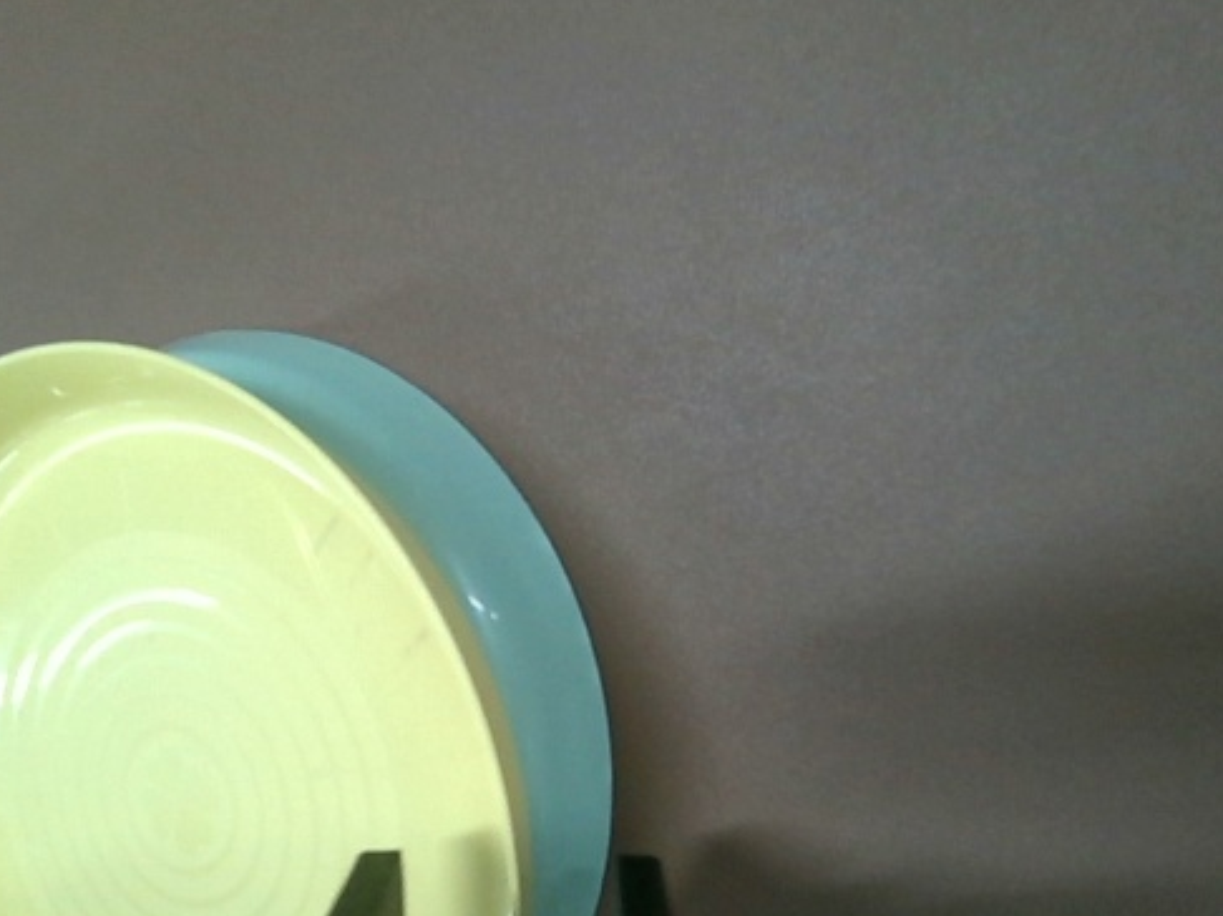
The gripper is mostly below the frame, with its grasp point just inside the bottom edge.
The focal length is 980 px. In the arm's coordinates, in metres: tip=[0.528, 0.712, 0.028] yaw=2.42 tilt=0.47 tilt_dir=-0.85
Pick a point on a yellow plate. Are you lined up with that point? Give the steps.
Yellow plate: pixel (137, 675)
Spot straight below the gripper: (539, 894)
Gap right in the image ≈ -0.105 m
Gap up in the image ≈ 0.032 m
Image right, in the arm's axes = (cos(yaw), sin(yaw)) = (cos(2.42), sin(2.42)) = (-0.751, 0.661)
Image up, in the arm's axes = (-sin(yaw), cos(yaw)) = (-0.661, -0.751)
Move = gap right × image right + gap up × image up = -0.105 × (-0.751, 0.661) + 0.032 × (-0.661, -0.751) = (0.058, -0.093) m
Target = tip + move = (0.528, 0.712) + (0.058, -0.093) = (0.586, 0.619) m
Distance to move = √(0.058² + (-0.093)²) = 0.110 m
Lined up (within 0.02 m)? 0.110 ≥ 0.02, so no
